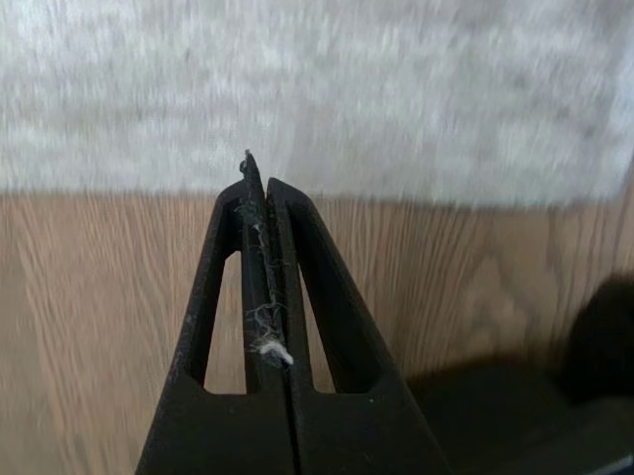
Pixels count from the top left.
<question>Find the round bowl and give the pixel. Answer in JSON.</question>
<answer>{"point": null}</answer>
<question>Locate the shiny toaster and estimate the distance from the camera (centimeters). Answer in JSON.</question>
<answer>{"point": null, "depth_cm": null}</answer>
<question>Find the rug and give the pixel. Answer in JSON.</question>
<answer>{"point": [128, 28]}</answer>
